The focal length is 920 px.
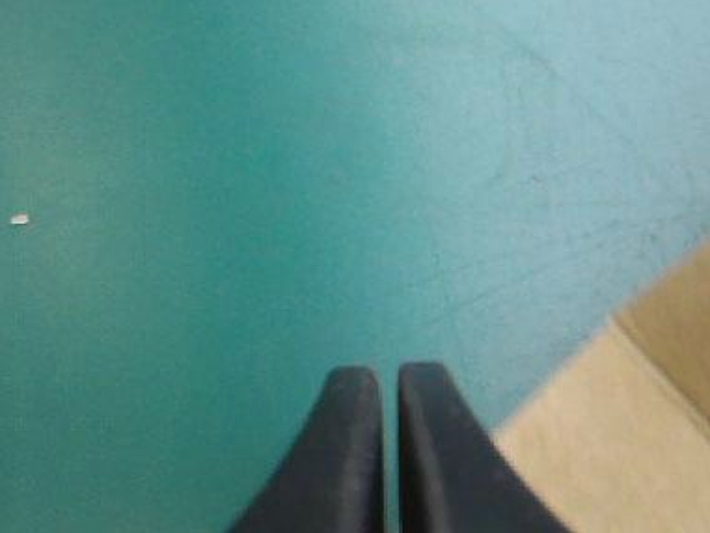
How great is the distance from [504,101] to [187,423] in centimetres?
16.1

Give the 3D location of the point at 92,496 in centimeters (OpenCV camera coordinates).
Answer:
(-8.6, 7.5, 31.5)

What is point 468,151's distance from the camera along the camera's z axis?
1.096 ft

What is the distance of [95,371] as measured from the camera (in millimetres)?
328

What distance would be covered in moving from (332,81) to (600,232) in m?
0.116

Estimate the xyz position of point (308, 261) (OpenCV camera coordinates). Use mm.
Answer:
(-17, -2, 329)

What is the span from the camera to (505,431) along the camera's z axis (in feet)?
0.994

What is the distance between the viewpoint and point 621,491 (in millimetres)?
293

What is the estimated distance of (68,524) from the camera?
0.313 meters

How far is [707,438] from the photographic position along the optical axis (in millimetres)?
295

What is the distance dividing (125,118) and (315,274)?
0.101 m

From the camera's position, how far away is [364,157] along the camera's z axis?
33.9 centimetres

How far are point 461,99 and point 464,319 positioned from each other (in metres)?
0.085

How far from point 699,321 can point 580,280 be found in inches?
1.58

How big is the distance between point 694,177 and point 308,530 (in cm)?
27.4

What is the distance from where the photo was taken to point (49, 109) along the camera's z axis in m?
0.363

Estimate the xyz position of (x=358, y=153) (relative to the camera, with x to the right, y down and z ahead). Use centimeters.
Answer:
(0.1, -4.2, 33.9)

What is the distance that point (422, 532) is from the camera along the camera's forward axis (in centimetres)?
8.7
